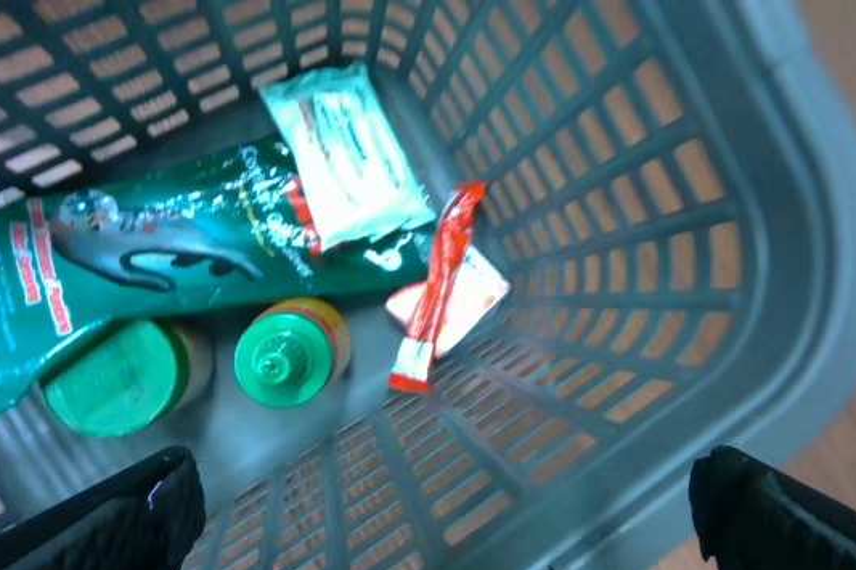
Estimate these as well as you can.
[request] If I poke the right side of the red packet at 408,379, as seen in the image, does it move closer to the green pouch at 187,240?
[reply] yes
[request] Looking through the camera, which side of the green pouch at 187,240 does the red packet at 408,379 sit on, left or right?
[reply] right
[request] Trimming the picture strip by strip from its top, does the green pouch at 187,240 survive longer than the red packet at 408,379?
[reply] no
